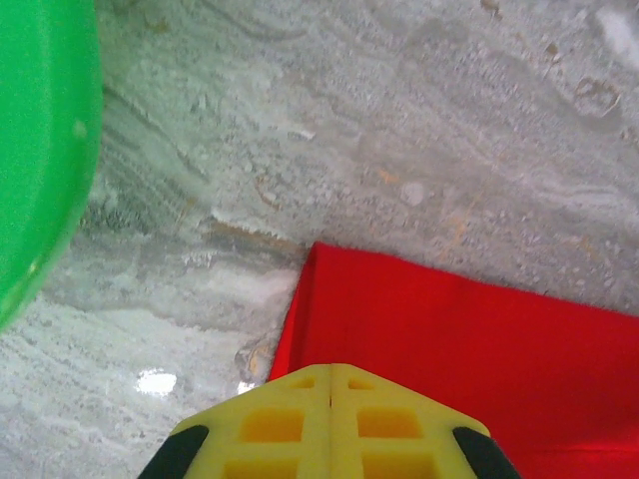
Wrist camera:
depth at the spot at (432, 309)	18.2 cm.
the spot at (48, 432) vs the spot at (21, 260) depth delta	10.7 cm.
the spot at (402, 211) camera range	17.2 cm.
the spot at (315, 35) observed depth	15.3 cm.
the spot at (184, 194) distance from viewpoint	15.8 cm.
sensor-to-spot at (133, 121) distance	15.0 cm.
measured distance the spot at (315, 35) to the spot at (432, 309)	12.8 cm.
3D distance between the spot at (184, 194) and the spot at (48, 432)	12.3 cm.
